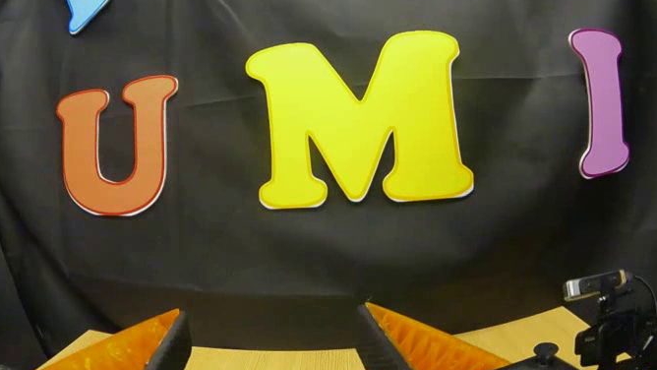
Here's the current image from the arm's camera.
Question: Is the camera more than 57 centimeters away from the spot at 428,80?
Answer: no

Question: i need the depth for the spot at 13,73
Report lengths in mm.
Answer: 375

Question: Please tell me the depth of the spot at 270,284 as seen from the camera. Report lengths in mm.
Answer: 476

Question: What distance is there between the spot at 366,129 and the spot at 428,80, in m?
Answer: 0.131

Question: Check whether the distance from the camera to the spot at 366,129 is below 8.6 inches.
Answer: no

